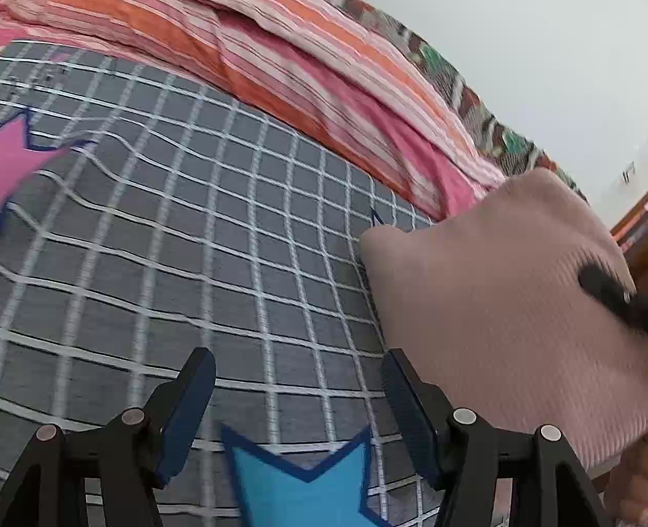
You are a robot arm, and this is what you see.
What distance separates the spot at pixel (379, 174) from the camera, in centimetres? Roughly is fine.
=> 50cm
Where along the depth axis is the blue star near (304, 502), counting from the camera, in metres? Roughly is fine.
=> 0.15m
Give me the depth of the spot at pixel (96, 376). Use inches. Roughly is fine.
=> 5in
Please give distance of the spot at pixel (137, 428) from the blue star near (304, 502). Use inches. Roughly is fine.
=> 6in
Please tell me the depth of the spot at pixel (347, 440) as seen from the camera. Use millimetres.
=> 197mm
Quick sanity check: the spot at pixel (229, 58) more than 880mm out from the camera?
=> No
